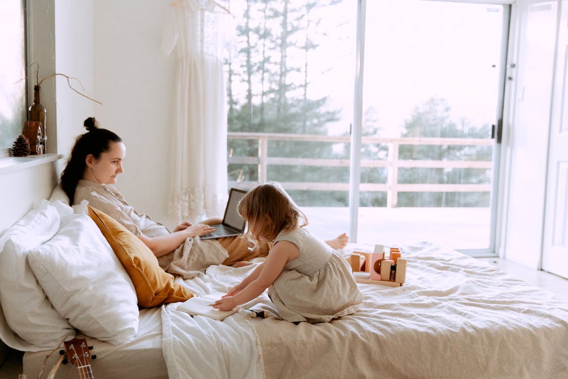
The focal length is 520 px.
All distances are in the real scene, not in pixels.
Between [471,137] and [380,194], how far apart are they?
0.96 meters

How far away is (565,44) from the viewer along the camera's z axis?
3803 mm

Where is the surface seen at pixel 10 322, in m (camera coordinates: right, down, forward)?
(-0.76, 0.37, 1.46)

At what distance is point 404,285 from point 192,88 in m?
2.21

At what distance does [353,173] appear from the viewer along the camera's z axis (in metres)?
4.27

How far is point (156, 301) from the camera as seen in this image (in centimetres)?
191

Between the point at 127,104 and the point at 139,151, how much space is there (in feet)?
1.14

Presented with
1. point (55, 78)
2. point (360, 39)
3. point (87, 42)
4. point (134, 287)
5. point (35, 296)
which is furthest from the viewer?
point (360, 39)

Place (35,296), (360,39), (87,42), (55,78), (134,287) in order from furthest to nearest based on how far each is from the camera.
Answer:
(360,39)
(87,42)
(55,78)
(134,287)
(35,296)

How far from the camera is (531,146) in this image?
164 inches

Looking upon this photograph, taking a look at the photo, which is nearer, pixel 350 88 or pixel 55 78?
pixel 55 78

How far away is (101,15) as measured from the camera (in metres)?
3.66

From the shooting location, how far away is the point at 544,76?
4.02m

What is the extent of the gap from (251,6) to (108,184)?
200 centimetres

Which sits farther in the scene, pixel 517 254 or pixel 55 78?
pixel 517 254

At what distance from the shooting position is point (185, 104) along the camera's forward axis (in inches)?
147

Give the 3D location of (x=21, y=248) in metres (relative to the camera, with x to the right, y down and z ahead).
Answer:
(-0.74, 0.17, 1.47)

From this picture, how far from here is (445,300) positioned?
2.07 meters

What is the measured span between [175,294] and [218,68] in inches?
86.4

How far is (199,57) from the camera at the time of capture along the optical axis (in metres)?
3.71

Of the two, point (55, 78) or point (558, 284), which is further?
point (558, 284)

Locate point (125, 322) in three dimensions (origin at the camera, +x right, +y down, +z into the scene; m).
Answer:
(-0.48, 0.41, 1.59)

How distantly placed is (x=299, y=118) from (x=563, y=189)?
2047mm
